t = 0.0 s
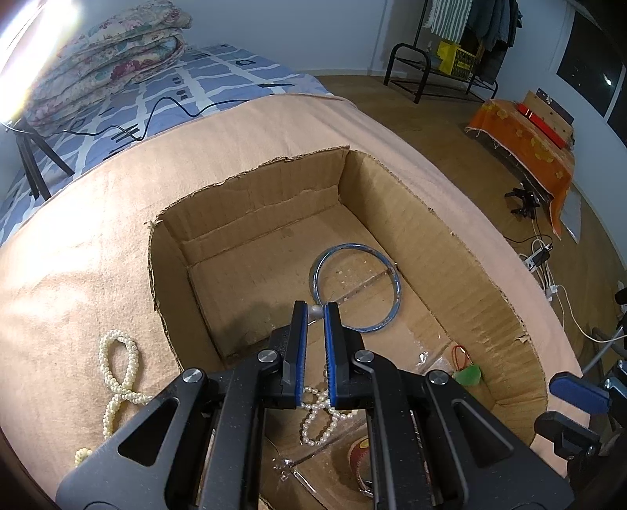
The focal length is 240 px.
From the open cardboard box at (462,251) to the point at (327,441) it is 6.0 inches.
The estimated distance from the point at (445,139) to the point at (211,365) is 54.3 inches.
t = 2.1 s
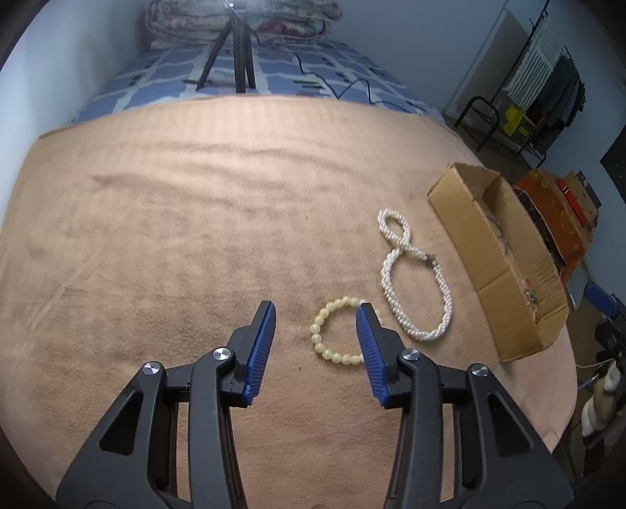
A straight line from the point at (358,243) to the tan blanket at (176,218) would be 7.0 inches long.
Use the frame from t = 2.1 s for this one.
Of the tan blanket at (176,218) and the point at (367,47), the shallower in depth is the tan blanket at (176,218).
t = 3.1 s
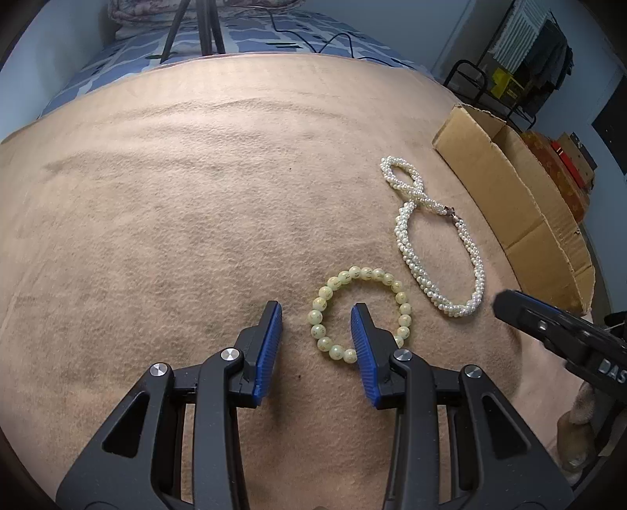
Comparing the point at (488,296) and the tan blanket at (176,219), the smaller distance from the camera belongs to the tan blanket at (176,219).
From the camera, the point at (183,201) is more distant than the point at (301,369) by 1.1 inches.
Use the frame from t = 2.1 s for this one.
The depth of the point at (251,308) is 7.0 inches.
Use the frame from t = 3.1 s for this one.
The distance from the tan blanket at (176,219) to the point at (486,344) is 9.3 inches.
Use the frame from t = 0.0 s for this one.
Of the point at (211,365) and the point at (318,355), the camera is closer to the point at (211,365).
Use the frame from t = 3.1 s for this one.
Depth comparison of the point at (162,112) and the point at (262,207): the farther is the point at (162,112).
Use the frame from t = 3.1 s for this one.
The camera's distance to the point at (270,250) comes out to 5.5 inches.
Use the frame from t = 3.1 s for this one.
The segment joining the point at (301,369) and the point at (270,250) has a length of 2.7 inches.
